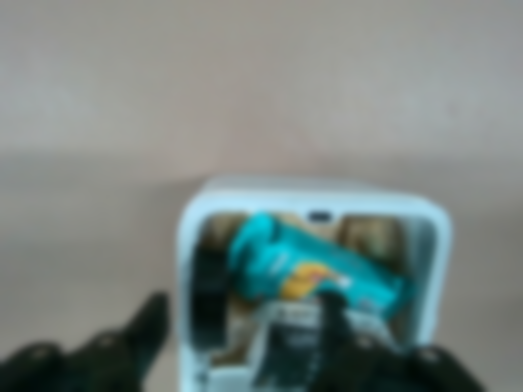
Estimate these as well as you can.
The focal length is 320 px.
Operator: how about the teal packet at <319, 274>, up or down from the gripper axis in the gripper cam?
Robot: up
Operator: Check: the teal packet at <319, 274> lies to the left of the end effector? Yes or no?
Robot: no
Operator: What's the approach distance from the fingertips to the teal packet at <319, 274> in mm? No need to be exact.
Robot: approx. 17 millimeters
